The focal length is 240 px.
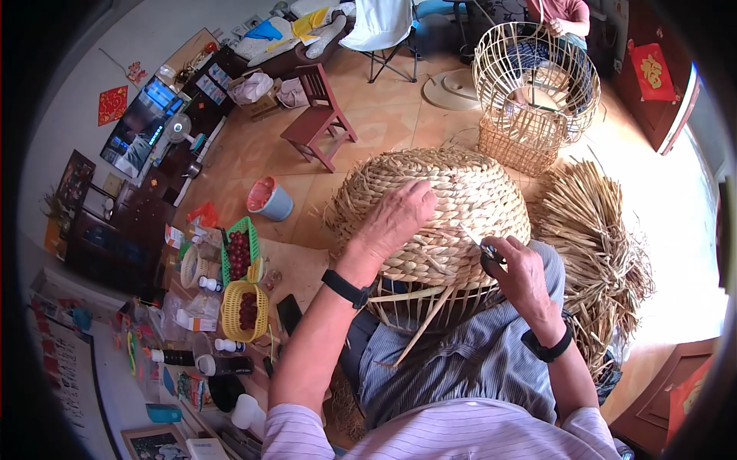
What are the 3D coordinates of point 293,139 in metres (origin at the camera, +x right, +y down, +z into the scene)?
(-0.451, -0.535, 1.180)

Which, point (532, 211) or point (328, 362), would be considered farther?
point (532, 211)

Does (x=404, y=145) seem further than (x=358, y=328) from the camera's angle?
Yes

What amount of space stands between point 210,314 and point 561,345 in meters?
1.078

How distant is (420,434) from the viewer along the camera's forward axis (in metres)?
0.243

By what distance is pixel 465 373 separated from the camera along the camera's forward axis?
0.363 metres

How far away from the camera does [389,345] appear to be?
52.7 cm

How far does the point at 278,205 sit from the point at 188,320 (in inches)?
31.94

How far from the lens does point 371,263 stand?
1.110 feet

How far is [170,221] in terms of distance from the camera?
219.9cm

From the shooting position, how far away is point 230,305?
678 mm

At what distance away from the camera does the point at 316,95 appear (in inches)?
44.98

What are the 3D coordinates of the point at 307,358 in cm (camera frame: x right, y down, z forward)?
(-9.0, 16.5, 27.7)

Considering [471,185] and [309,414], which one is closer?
[309,414]

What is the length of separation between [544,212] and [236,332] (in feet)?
4.171

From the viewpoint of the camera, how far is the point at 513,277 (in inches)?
12.38

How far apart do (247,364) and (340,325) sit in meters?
0.537

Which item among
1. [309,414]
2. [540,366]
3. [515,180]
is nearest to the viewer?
[309,414]

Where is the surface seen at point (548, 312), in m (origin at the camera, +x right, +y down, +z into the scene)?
(0.273, 0.122, 0.280)

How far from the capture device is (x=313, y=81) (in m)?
1.051

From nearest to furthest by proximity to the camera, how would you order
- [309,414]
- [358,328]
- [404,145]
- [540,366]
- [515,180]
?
1. [309,414]
2. [540,366]
3. [358,328]
4. [515,180]
5. [404,145]

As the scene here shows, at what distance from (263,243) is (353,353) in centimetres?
51.5

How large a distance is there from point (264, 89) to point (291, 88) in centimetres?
30.4
